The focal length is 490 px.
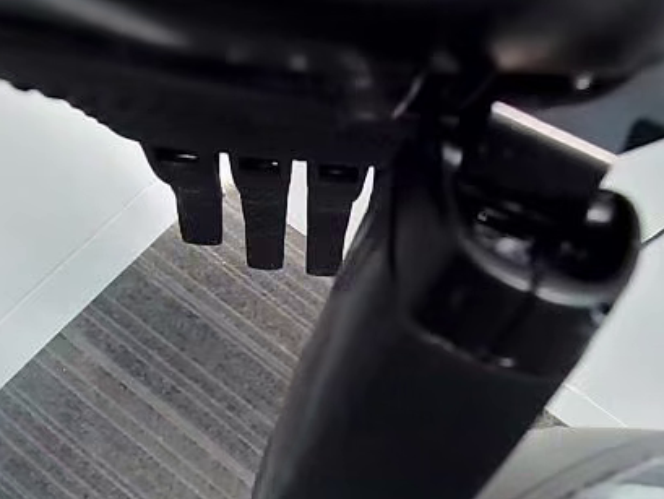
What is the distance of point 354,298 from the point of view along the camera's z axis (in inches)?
2.67

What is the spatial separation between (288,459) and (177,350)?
0.62m

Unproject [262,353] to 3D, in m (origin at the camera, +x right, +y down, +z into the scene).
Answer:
(-0.095, 0.142, 0.668)

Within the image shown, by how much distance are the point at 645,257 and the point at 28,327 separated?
65.8 cm

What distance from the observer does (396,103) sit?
0.204 ft

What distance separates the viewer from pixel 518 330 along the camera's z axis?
6.0 centimetres

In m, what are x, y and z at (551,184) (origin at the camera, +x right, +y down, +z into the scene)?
(0.027, -0.008, 0.059)

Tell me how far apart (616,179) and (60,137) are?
0.48m

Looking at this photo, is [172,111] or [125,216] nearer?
[172,111]

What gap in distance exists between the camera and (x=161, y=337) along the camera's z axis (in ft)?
2.21

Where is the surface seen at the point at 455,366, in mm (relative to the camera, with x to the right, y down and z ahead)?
(16, 16, 64)

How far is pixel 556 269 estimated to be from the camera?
0.06m

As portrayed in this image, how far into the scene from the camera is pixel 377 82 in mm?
60

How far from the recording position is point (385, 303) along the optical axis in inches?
2.46

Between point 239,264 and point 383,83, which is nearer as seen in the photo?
point 383,83

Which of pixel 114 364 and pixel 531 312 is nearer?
pixel 531 312

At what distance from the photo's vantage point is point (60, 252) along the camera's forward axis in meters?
0.59

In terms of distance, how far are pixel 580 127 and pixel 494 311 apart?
2.4cm

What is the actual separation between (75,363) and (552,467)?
68.2 centimetres

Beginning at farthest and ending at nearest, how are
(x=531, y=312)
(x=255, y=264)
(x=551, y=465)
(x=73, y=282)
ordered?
(x=73, y=282) → (x=255, y=264) → (x=551, y=465) → (x=531, y=312)

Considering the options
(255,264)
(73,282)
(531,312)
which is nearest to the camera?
(531,312)

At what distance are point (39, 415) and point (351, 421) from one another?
0.69 metres

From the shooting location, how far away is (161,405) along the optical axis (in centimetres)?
63.8
